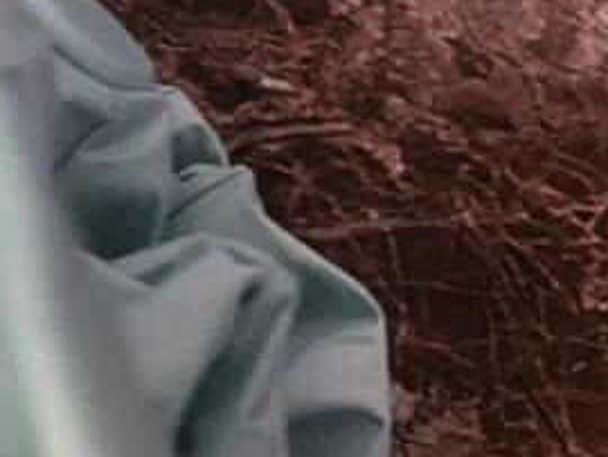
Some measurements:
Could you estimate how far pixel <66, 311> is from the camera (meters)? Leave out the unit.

0.074

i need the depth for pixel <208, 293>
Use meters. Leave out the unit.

0.087

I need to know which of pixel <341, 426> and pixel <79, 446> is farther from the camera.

pixel <341, 426>

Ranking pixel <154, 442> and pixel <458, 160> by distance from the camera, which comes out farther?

pixel <458, 160>

